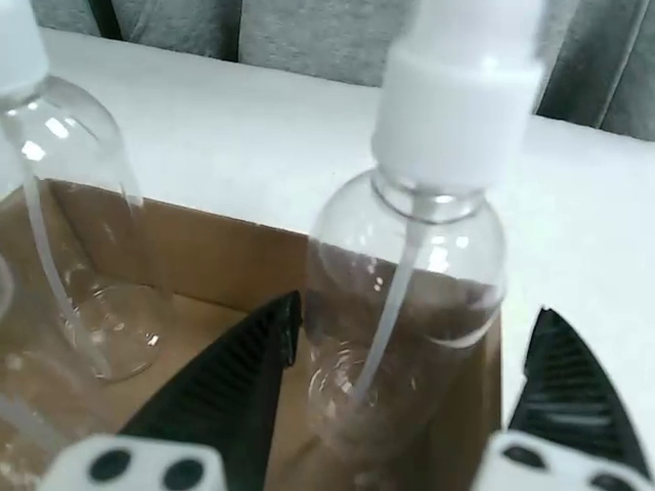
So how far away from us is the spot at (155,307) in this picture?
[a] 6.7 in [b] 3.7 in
a
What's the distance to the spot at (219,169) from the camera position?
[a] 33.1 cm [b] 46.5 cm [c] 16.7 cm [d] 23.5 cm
d
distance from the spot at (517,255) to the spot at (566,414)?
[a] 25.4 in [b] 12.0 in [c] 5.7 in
c
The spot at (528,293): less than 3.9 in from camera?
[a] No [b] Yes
a
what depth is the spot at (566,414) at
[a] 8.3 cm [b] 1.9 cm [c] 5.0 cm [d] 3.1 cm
a
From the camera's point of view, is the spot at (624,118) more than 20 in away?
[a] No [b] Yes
a
